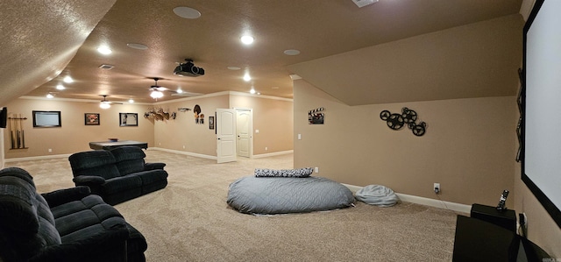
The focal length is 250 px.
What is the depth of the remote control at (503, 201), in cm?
228.5
